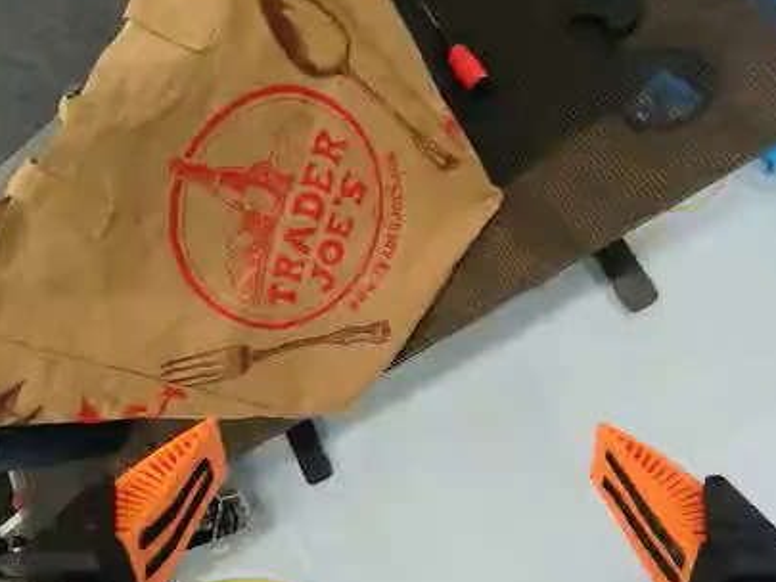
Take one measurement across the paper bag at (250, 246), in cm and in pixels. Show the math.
Physical size ≈ 32.1 cm
Edge pixels: (61, 117), (400, 349)
Size in the image = sqrt((400 - 61)^2 + (349 - 117)^2) = 411 px
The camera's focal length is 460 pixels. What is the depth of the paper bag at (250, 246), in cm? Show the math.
Distance from the camera = focal length * physical size / size in the image = 460 * 32.1 / 411 = 35.9 cm
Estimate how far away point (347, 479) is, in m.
1.196
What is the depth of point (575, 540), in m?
0.987
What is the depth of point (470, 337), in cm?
115.1
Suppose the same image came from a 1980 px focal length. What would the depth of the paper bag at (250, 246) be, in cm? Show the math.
Distance from the camera = focal length * physical size / size in the image = 1980 * 32.1 / 411 = 154.6 cm
